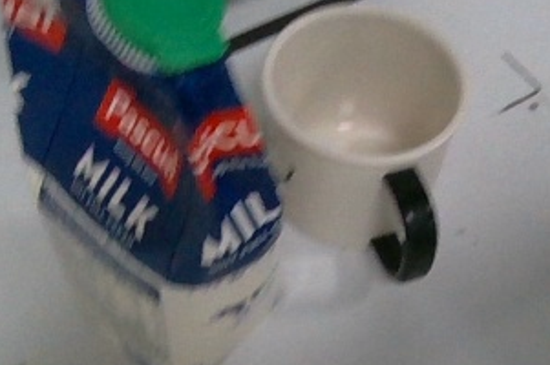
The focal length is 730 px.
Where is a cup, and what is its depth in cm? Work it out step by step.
Pixel: (362, 103)
Edge pixels: (332, 244), (378, 10)
Apparent size = sqrt((378 - 332)^2 + (244 - 10)^2) = 238 px
Real size: about 11.5 cm
Depth = focal length * real size / apparent size = 730 * 11.5 / 238 = 35.3 cm
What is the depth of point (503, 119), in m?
0.431
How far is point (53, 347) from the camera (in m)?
0.336
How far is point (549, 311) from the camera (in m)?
0.368
